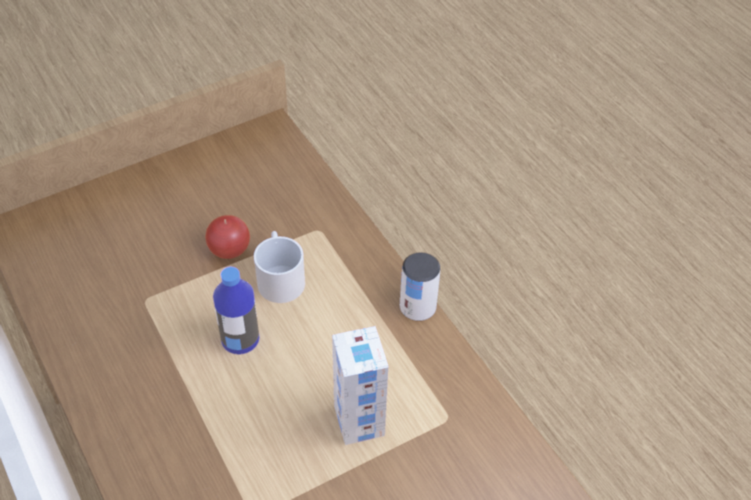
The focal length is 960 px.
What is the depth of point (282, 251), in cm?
177.5
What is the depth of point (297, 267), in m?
1.704
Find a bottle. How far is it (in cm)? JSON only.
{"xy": [235, 313], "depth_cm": 159.0}
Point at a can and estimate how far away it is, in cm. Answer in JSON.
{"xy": [419, 286], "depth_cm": 165.3}
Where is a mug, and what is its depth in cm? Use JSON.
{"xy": [278, 262], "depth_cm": 179.7}
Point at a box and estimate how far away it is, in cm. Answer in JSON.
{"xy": [360, 384], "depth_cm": 144.1}
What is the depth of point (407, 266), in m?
1.660
